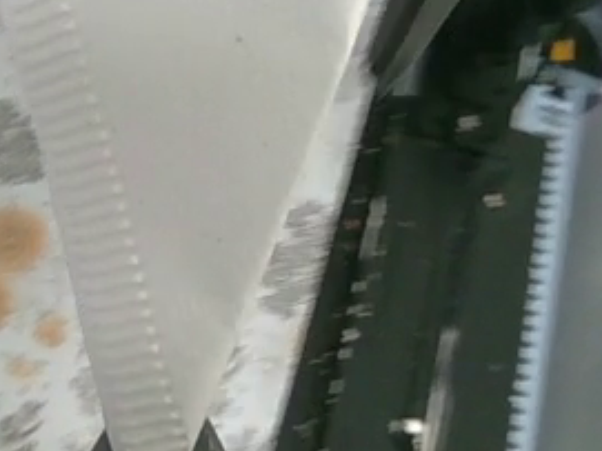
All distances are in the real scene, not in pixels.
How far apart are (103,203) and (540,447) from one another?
0.495 metres

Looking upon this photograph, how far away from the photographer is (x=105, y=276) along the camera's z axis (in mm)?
98

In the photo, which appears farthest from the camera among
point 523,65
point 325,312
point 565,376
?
point 523,65

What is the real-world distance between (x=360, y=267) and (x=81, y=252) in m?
0.455

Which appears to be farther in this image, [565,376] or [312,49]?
[565,376]

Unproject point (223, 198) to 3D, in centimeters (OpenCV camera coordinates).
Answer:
(-0.9, -0.3, 10.2)

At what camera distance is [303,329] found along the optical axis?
52.4cm

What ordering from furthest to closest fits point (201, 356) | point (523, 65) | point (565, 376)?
point (523, 65), point (565, 376), point (201, 356)

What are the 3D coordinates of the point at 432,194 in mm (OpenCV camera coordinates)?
(82, -19, 581)

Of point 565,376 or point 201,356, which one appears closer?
point 201,356

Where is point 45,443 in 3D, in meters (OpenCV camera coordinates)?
(-0.137, 0.117, 0.448)

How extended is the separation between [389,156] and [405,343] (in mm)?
124

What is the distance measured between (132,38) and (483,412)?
0.474 metres

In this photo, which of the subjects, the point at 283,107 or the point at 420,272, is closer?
the point at 283,107

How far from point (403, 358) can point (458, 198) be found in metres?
0.117

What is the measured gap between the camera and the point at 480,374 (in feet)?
1.789

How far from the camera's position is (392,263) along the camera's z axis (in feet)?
1.818

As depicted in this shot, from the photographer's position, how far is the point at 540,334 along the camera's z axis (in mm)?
571

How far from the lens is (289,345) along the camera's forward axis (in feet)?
1.690

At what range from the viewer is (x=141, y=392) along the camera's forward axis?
0.322 ft

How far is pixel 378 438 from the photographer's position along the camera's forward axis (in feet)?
1.670

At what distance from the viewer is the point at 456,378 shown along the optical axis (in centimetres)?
53.9

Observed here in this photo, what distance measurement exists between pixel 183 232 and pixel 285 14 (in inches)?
1.13
